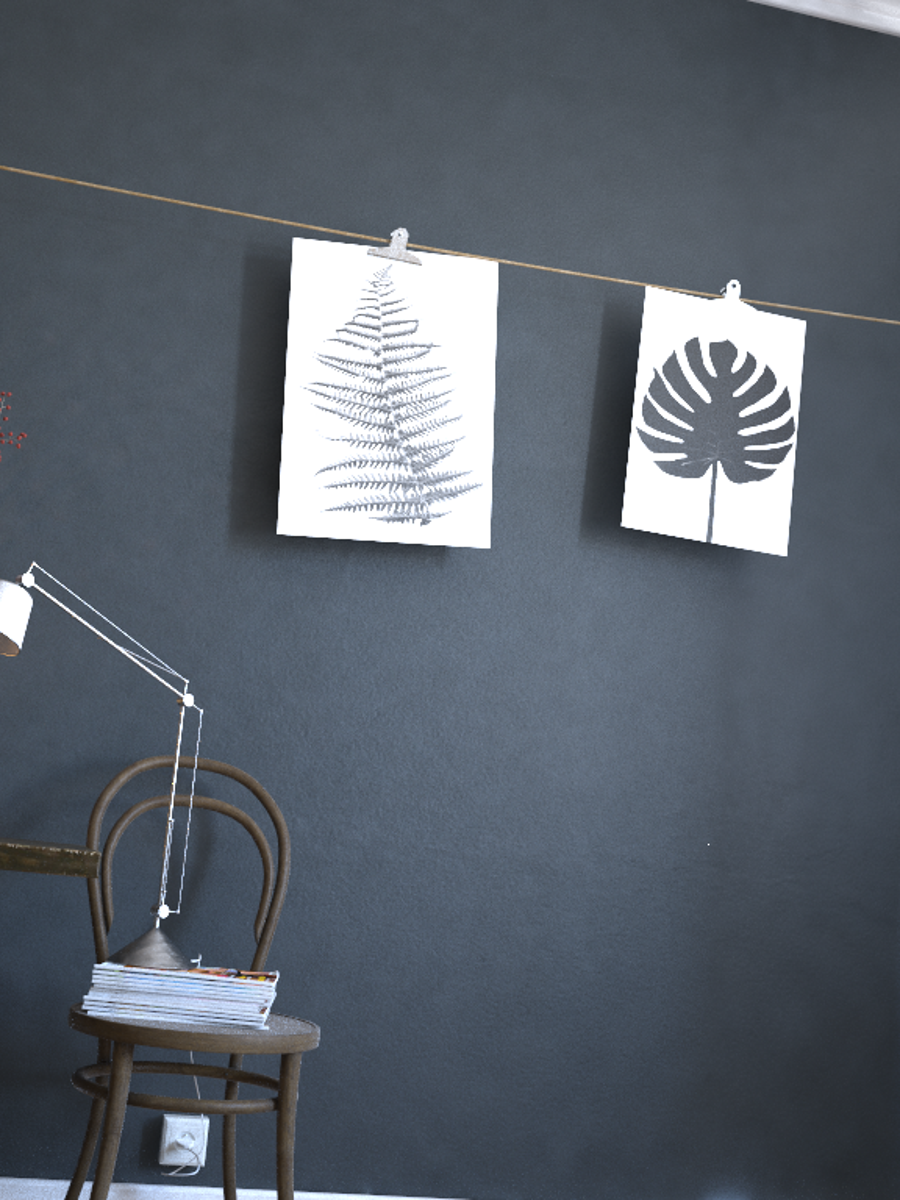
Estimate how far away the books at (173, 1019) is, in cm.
243.3
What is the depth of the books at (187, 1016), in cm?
243.6
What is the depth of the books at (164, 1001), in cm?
244.5
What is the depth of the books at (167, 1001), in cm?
244.6
